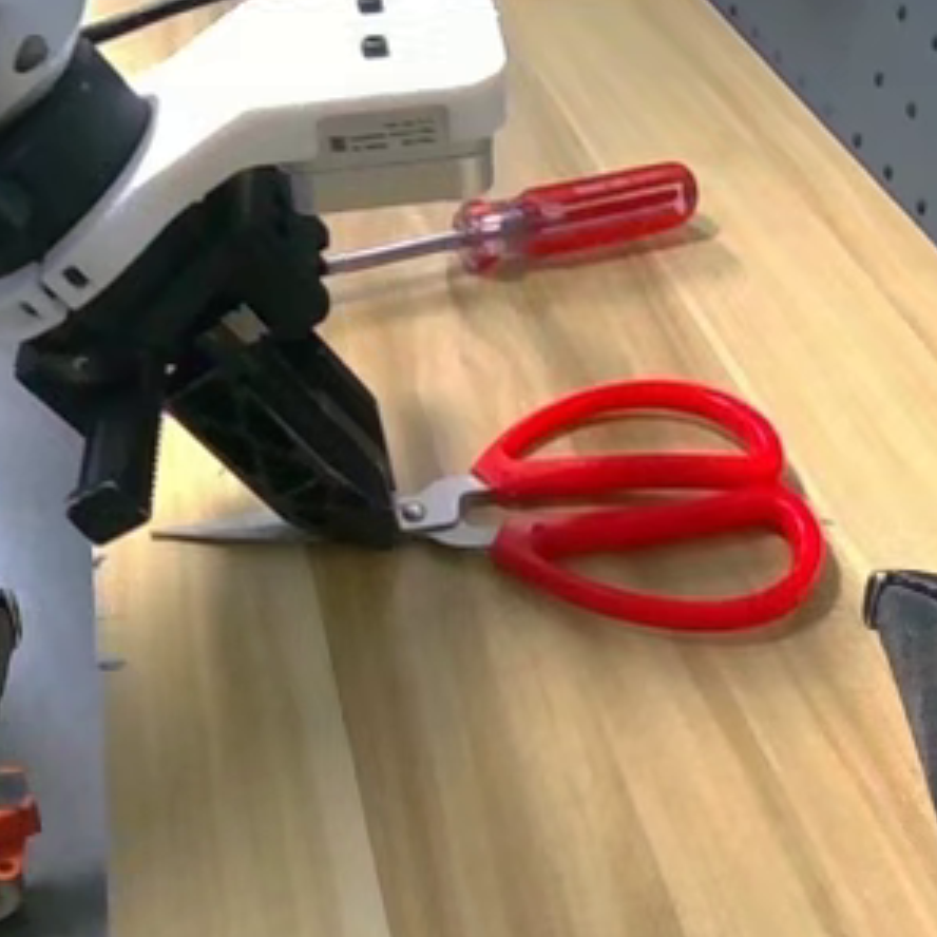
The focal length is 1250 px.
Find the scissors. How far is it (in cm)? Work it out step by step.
Position in the image: (735, 485)
Endpoints: (492, 446), (822, 557)
Apparent size = √((822 - 492)² + (557 - 446)²) = 348 px
Physical size ≈ 8.7 cm
Distance = focal length · physical size / apparent size = 1250 · 8.7 / 348 = 31.2 cm
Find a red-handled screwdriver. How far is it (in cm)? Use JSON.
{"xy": [650, 201], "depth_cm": 40.9}
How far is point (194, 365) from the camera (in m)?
0.261
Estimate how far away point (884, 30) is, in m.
0.430
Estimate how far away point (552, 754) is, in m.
0.267
